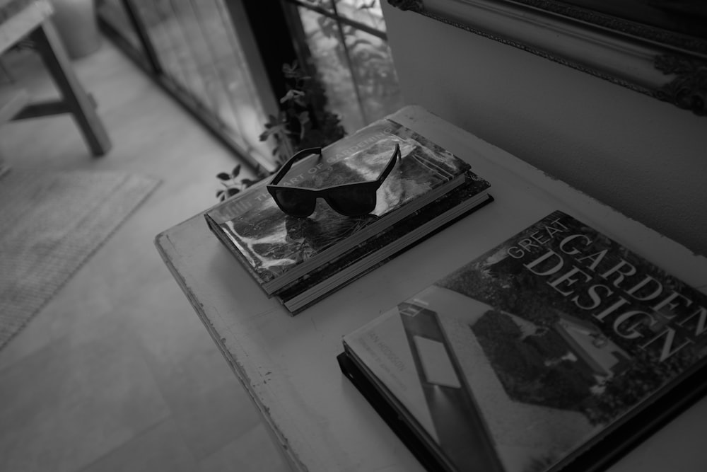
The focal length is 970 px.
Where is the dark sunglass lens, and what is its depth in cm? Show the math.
Pixel: (352, 199)
Opposite edges: (326, 199), (375, 200)
Size in pixels = sqrt((375 - 326)^2 + (200 - 199)^2) = 49 px
Real size: about 5.7 cm
Distance = focal length * real size / size in pixels = 970 * 5.7 / 49 = 112.8 cm
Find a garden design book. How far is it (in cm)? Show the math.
Pixel: (329, 228)
Opposite edges: (230, 248), (452, 154)
Size in pixels = sqrt((452 - 230)^2 + (248 - 154)^2) = 241 px
Real size: about 29.5 cm
Distance = focal length * real size / size in pixels = 970 * 29.5 / 241 = 118.7 cm
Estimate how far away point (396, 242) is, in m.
1.157
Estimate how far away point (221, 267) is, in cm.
123.5
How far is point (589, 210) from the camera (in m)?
1.137
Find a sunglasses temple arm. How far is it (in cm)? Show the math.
Pixel: (293, 161)
Opposite edges: (270, 181), (319, 147)
Size in pixels = sqrt((319 - 270)^2 + (181 - 147)^2) = 60 px
Real size: about 7.7 cm
Distance = focal length * real size / size in pixels = 970 * 7.7 / 60 = 124.5 cm
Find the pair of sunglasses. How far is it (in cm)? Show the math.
Pixel: (332, 194)
Opposite edges: (270, 194), (379, 187)
Size in pixels = sqrt((379 - 270)^2 + (194 - 187)^2) = 109 px
Real size: about 13.0 cm
Distance = focal length * real size / size in pixels = 970 * 13.0 / 109 = 115.7 cm
